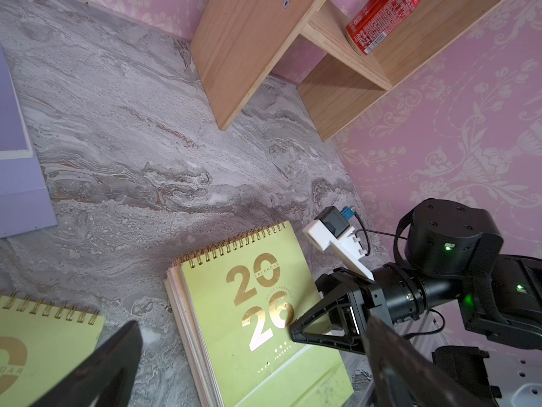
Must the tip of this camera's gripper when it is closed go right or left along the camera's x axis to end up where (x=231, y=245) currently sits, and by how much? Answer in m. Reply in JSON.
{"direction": "left", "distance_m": 0.041}

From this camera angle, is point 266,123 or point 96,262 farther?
point 266,123

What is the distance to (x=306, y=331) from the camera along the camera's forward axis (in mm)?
271

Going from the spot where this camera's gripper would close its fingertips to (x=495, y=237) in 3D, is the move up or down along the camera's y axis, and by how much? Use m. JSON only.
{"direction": "up", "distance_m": 0.020}

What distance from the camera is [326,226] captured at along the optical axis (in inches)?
10.90

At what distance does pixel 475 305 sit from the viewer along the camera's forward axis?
0.830ft

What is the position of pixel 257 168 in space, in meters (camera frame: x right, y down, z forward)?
(-0.029, -0.066, 0.458)

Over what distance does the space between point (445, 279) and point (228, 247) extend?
24.1 centimetres

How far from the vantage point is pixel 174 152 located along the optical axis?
0.341 meters

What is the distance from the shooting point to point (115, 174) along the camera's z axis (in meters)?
0.269

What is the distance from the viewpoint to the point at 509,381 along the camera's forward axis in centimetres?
34.0

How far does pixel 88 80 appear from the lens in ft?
0.965

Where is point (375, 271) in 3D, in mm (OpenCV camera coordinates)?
(128, 78, 293)

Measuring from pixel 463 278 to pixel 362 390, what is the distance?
274mm

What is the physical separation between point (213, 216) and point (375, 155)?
612 millimetres

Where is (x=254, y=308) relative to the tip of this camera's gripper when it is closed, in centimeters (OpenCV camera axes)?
(-1.3, 6.1, 16.3)

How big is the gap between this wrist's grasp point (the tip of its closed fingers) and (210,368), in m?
0.157

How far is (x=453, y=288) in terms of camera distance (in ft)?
0.861

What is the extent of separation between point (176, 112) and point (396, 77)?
518 mm

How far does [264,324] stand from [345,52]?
414 millimetres

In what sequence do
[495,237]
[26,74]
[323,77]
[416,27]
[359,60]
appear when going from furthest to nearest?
[323,77] → [416,27] → [359,60] → [26,74] → [495,237]

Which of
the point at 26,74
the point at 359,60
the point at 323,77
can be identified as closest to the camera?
the point at 26,74

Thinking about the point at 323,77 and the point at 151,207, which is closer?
the point at 151,207

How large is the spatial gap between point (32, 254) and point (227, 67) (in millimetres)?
363

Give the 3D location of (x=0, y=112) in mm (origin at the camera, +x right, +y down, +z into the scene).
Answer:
(-272, -86, 207)

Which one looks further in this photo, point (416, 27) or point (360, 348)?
point (416, 27)

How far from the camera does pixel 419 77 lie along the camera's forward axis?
0.659 m
